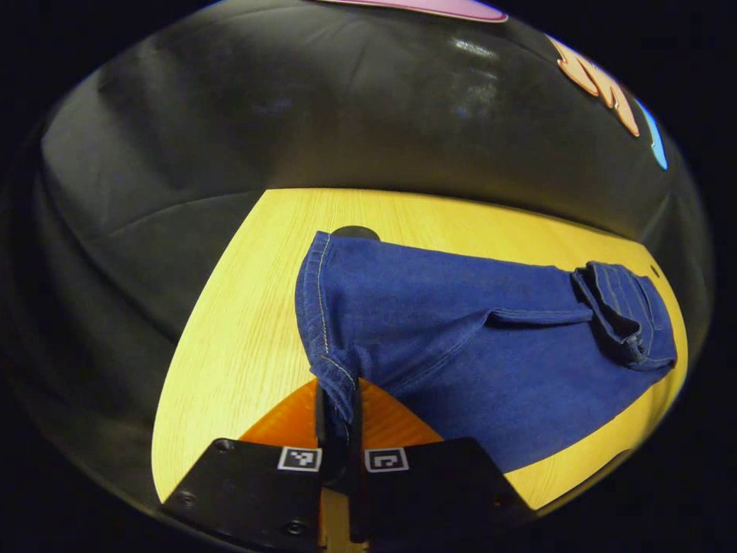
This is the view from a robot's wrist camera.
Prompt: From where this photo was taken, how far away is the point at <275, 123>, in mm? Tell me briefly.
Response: Around 224 millimeters.

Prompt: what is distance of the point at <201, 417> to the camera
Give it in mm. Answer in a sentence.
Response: The point at <201, 417> sits about 105 millimeters away.

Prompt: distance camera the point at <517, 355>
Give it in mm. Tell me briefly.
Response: Somewhere near 157 millimeters.

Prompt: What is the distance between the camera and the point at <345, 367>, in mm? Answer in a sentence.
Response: The point at <345, 367> sits about 136 millimeters away.

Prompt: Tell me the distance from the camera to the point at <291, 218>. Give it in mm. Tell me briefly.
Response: 269 millimeters or so.

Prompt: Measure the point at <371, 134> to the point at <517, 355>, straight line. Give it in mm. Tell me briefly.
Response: Best guess: 300 millimeters.

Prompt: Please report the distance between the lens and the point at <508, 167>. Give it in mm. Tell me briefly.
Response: About 279 millimeters.

